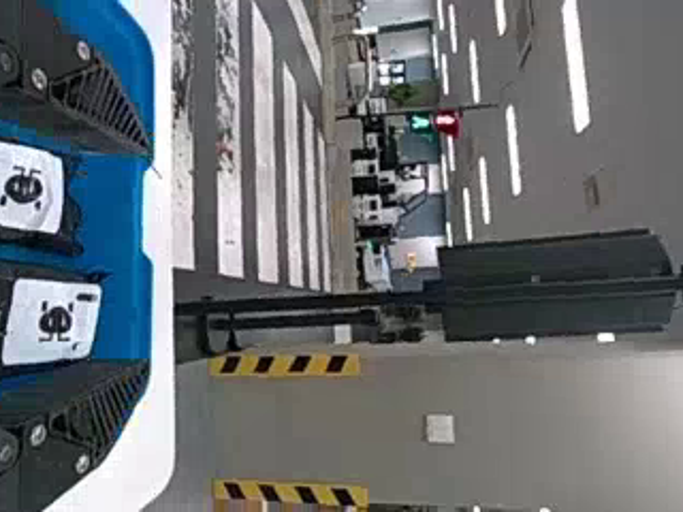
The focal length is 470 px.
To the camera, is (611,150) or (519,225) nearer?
(611,150)

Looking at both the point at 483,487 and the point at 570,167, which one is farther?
the point at 570,167

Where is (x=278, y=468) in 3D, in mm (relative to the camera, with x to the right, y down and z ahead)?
(-320, 1071, 2315)

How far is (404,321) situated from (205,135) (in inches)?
384.34

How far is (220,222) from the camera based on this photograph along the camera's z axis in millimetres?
2698

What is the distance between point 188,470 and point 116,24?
7.181ft

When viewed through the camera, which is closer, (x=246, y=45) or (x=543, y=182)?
(x=246, y=45)

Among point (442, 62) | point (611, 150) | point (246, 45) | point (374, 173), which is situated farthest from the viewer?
point (374, 173)

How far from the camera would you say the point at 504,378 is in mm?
2218

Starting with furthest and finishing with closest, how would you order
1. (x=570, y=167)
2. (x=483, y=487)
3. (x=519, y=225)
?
(x=519, y=225)
(x=570, y=167)
(x=483, y=487)

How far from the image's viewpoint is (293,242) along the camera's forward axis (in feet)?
14.46

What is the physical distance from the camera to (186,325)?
87.21 inches

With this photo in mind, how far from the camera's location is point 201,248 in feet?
7.97

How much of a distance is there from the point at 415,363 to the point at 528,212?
172.07 inches

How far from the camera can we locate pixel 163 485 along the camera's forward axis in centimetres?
52.4

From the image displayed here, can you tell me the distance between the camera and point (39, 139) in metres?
0.36

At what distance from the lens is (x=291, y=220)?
423.4cm

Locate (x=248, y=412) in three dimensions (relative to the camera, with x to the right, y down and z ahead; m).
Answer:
(-0.485, 0.817, 2.382)

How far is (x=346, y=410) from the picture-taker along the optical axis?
2308 mm

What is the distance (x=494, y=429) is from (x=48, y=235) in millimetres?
2250

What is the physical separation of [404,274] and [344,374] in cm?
898.0

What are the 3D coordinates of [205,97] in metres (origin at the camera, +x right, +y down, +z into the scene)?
(-0.764, -0.896, 2.549)

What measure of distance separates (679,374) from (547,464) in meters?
0.69
